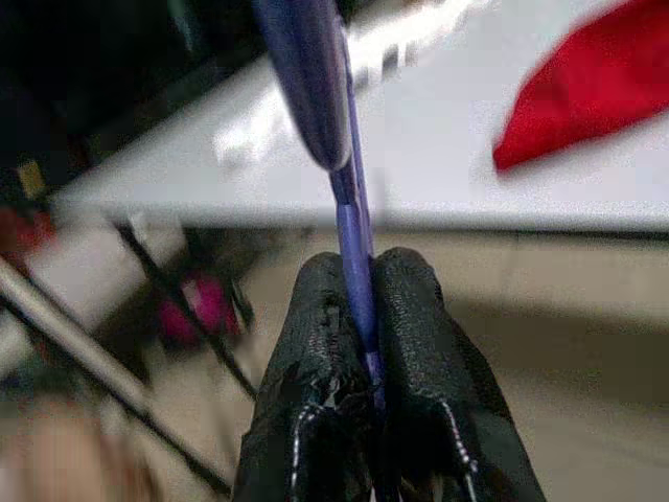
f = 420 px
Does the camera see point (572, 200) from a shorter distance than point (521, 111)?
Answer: yes
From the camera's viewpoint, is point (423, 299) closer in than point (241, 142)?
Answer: yes
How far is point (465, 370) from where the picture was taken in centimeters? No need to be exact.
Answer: about 6 cm
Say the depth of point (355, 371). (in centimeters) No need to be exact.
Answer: about 6 cm
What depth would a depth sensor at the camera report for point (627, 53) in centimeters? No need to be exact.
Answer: about 29 cm
